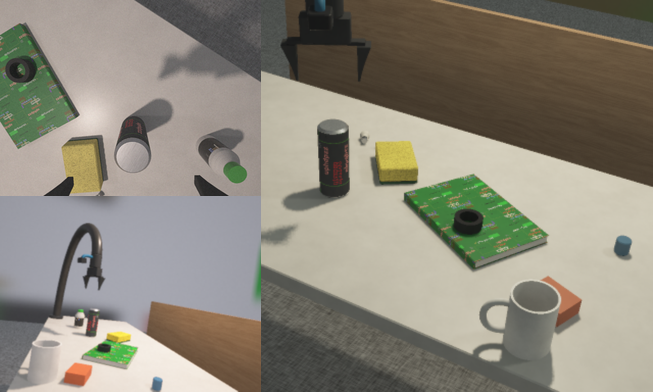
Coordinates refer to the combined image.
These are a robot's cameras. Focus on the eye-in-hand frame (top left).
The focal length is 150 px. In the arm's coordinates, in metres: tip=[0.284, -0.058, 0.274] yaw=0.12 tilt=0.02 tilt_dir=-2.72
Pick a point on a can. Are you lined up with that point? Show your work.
Can: at (132, 146)
Where the gripper would land: (134, 112)
Gap right in the picture: about -0.002 m
Gap up in the picture: about -0.017 m
Picture right, in the arm's axes = (cos(yaw), sin(yaw)) = (cos(0.12), sin(0.12)) = (0.993, 0.120)
Picture up, in the arm's axes = (-sin(yaw), cos(yaw)) = (-0.120, 0.993)
Move = gap right * picture right + gap up * picture up = -0.002 * (0.993, 0.120) + (-0.017) * (-0.120, 0.993) = (0.000, -0.017) m
Target = tip + move = (0.284, -0.058) + (0.000, -0.017) = (0.284, -0.075) m
Length of the move = sqrt(0.000^2 + (-0.017)^2) = 0.017 m
Lined up (within 0.02 m)? 0.017 < 0.02, so yes
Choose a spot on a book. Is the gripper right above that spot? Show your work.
Book: at (32, 98)
Where the gripper would land: (134, 112)
Gap right in the picture: about -0.218 m
Gap up in the picture: about 0.038 m
Picture right, in the arm's axes = (cos(yaw), sin(yaw)) = (cos(0.12), sin(0.12)) = (0.993, 0.120)
Picture up, in the arm's axes = (-sin(yaw), cos(yaw)) = (-0.120, 0.993)
Move = gap right * picture right + gap up * picture up = -0.218 * (0.993, 0.120) + 0.038 * (-0.120, 0.993) = (-0.221, 0.012) m
Target = tip + move = (0.284, -0.058) + (-0.221, 0.012) = (0.063, -0.046) m
Length of the move = sqrt((-0.221)^2 + 0.012^2) = 0.221 m
Lined up (within 0.02 m)? 0.221 >= 0.02, so no
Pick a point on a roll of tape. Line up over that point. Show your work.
Roll of tape: at (13, 72)
Where the gripper would land: (134, 112)
Gap right in the picture: about -0.245 m
Gap up in the picture: about 0.093 m
Picture right, in the arm's axes = (cos(yaw), sin(yaw)) = (cos(0.12), sin(0.12)) = (0.993, 0.120)
Picture up, in the arm's axes = (-sin(yaw), cos(yaw)) = (-0.120, 0.993)
Move = gap right * picture right + gap up * picture up = -0.245 * (0.993, 0.120) + 0.093 * (-0.120, 0.993) = (-0.254, 0.063) m
Target = tip + move = (0.284, -0.058) + (-0.254, 0.063) = (0.030, 0.005) m
Length of the move = sqrt((-0.254)^2 + 0.063^2) = 0.262 m
Already lined up (within 0.02 m)? 0.262 >= 0.02, so no
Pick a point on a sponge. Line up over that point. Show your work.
Sponge: at (83, 164)
Where the gripper would land: (134, 112)
Gap right in the picture: about -0.109 m
Gap up in the picture: about -0.103 m
Picture right, in the arm's axes = (cos(yaw), sin(yaw)) = (cos(0.12), sin(0.12)) = (0.993, 0.120)
Picture up, in the arm's axes = (-sin(yaw), cos(yaw)) = (-0.120, 0.993)
Move = gap right * picture right + gap up * picture up = -0.109 * (0.993, 0.120) + (-0.103) * (-0.120, 0.993) = (-0.096, -0.115) m
Target = tip + move = (0.284, -0.058) + (-0.096, -0.115) = (0.188, -0.173) m
Length of the move = sqrt((-0.096)^2 + (-0.115)^2) = 0.150 m
Already lined up (within 0.02 m)? 0.150 >= 0.02, so no
